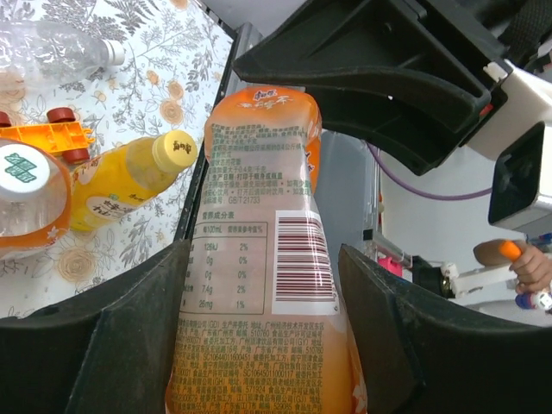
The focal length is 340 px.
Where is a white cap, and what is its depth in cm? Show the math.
Pixel: (23, 166)
Edge pixels: (25, 145), (25, 200)
Apparent size = 200 - 145 = 55 px
True size ~ 3.2 cm
Depth = focal length * true size / apparent size = 340 * 3.2 / 55 = 19.8 cm
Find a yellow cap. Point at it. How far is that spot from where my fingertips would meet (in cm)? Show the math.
Where the fingertips would meet: at (266, 251), depth ~ 14.9 cm
Yellow cap: at (175, 148), depth ~ 24.8 cm
Forward = object depth - fingertip depth = 24.8 - 14.9 = 9.9 cm
Right of the fingertips ~ -6.7 cm
Down from the fingertips ~ -6.3 cm
Distance = sqrt(forward**2 + right**2 + down**2) = sqrt(9.9**2 + (-6.7)**2 + (-6.3)**2) = 13.5 cm
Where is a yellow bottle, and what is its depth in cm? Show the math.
Pixel: (129, 174)
Edge pixels: (114, 149), (142, 203)
Apparent size = sqrt((142 - 114)**2 + (203 - 149)**2) = 61 px
True size ~ 5.0 cm
Depth = focal length * true size / apparent size = 340 * 5.0 / 61 = 27.9 cm
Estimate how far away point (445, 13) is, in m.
0.16
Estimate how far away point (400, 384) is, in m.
0.08
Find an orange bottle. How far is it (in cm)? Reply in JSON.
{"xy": [265, 341], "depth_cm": 10.9}
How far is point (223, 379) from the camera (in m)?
0.11
